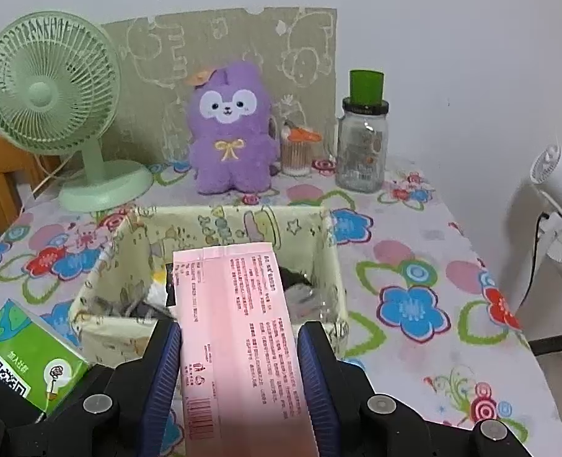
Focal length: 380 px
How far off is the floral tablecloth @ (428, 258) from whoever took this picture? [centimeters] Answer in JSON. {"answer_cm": 45.2}
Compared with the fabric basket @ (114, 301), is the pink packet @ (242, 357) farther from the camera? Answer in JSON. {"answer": false}
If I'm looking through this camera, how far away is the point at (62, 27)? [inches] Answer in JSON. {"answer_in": 14.9}
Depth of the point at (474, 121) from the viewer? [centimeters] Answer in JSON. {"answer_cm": 67.8}
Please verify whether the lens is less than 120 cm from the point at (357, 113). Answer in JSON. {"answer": true}
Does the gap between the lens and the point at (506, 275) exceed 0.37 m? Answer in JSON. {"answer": true}
